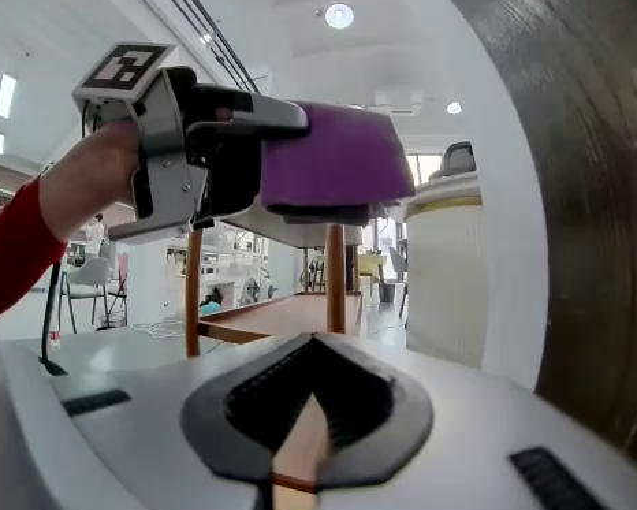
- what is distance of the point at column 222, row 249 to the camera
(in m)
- 2.30 m
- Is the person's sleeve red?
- Yes, it's red.
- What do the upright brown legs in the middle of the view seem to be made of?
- They seem to be made of wood.
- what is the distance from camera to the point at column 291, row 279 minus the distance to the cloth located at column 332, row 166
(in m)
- 5.39 m
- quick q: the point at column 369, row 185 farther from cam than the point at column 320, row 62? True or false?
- false
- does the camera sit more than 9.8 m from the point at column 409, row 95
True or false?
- false
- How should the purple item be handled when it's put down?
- Lower it onto a clear, flat surface before opening the jaws, so that it stays folded.
